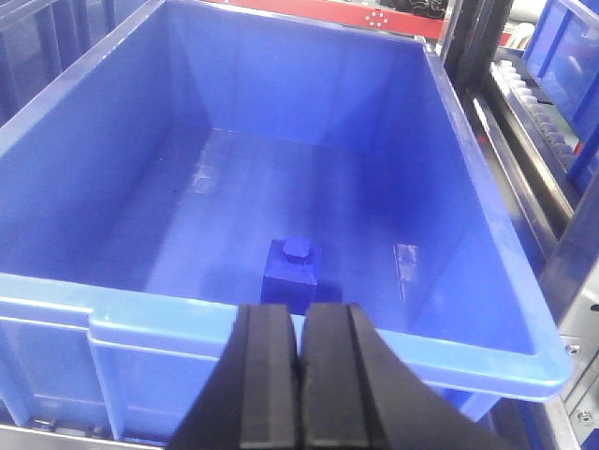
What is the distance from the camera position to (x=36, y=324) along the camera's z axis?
0.226 metres

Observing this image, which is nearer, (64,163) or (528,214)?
(64,163)

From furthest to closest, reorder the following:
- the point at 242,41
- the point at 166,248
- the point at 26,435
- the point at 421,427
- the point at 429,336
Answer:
the point at 242,41, the point at 166,248, the point at 429,336, the point at 26,435, the point at 421,427

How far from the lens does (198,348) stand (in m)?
0.222

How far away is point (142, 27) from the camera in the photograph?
50.6 cm

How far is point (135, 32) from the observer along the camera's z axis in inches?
19.23

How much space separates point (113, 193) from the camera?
475 mm

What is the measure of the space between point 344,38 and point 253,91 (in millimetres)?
138

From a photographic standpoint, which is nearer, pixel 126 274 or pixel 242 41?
pixel 126 274

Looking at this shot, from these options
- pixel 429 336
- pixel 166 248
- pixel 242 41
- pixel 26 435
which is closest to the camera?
pixel 26 435

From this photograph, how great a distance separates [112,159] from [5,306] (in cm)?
26.6

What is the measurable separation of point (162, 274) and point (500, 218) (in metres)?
0.301

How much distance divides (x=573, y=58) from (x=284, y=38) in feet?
2.044

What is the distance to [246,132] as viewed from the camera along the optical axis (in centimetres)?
66.0

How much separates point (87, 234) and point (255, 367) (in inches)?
15.36

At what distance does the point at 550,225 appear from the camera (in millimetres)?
595

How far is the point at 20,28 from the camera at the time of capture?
0.503 metres

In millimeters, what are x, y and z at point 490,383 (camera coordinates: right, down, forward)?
(94, 86, 229)

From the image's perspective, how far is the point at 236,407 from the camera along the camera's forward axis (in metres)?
0.074

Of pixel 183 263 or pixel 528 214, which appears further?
pixel 528 214

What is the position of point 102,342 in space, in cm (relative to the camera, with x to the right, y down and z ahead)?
(-9.4, 6.4, 22.3)

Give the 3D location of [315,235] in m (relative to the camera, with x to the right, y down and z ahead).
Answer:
(0.018, 0.030, 0.520)

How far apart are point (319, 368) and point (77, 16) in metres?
0.678
